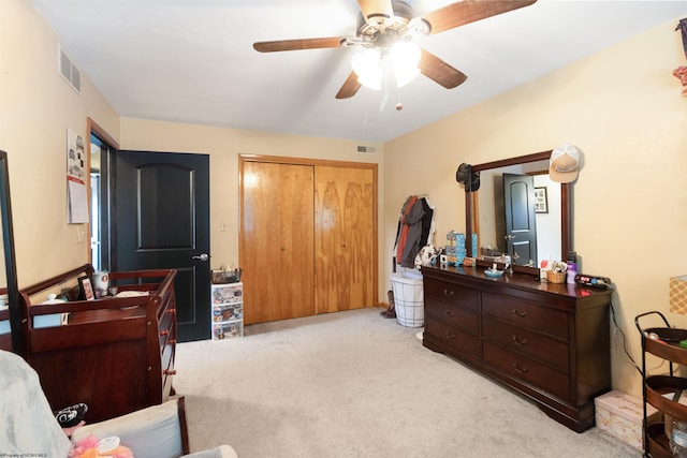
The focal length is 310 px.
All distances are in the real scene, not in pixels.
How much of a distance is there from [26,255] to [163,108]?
6.62ft

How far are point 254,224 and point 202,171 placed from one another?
862 millimetres

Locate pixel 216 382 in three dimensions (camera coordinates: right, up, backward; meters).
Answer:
(-1.00, -1.21, -2.48)

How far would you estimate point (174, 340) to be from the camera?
7.61 feet

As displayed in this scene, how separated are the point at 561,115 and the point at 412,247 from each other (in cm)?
193

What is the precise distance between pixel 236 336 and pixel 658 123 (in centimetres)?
382

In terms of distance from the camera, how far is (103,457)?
0.97 m

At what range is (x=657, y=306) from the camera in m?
1.84

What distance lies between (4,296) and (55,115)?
3.58 feet

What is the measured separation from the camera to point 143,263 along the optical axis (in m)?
3.18

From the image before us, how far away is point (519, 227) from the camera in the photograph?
8.67 ft

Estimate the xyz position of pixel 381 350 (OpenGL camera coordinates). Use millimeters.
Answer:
(367, -1169, -3023)

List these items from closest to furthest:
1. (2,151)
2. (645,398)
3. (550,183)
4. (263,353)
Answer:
(2,151) → (645,398) → (550,183) → (263,353)

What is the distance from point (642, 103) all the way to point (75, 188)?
361 centimetres

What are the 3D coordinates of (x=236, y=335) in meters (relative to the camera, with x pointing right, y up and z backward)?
(-1.16, -1.15, -3.40)

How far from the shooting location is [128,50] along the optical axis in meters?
2.02

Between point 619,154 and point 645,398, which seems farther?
point 619,154

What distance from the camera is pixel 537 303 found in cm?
205

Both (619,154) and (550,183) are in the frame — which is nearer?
(619,154)

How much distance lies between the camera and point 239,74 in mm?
2352

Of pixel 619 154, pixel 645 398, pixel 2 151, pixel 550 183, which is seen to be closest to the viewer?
pixel 2 151

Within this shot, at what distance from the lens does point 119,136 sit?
3252mm

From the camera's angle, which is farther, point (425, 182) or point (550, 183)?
point (425, 182)
